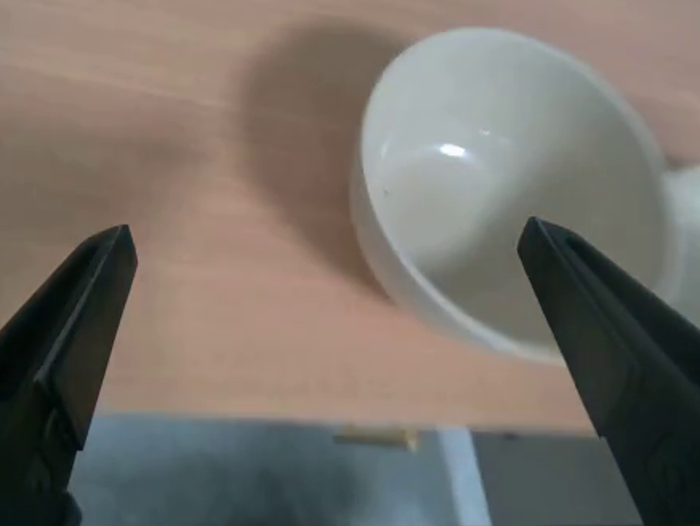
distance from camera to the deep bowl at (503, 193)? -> 25.6 cm
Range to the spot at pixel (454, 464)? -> 105.8 cm
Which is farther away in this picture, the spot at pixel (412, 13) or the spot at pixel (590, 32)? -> the spot at pixel (590, 32)
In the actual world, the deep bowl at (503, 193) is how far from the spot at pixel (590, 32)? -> 14.9 cm
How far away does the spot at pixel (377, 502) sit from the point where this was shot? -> 98.3 cm
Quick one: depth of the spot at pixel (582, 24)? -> 33.1 cm
